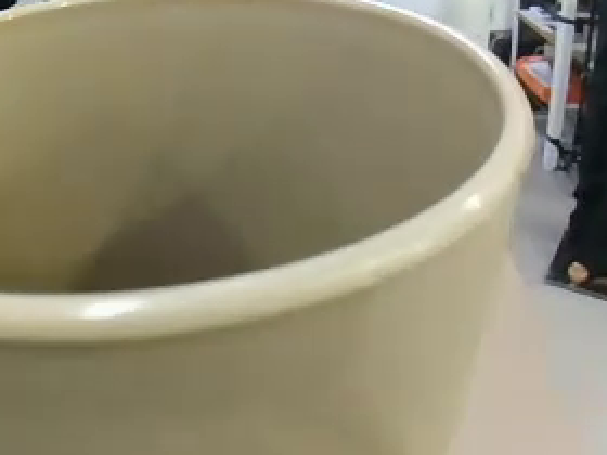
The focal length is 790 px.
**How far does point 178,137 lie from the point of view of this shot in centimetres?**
12.0

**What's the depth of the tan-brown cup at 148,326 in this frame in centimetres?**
5.1

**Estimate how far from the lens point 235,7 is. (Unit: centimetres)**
11.1

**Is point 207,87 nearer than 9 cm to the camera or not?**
No

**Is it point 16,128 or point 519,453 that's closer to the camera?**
point 16,128

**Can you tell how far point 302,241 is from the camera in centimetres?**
12.2

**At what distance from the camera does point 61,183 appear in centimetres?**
11.7

